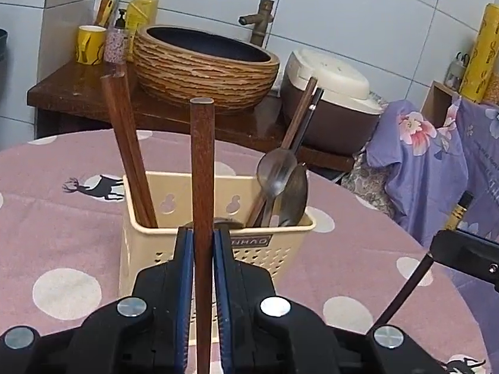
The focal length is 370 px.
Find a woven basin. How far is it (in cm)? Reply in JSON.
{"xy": [178, 62], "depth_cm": 78.2}
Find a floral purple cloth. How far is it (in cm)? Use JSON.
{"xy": [429, 170], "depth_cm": 79.4}
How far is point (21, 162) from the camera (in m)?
0.508
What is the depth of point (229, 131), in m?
0.804
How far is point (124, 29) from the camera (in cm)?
101.8
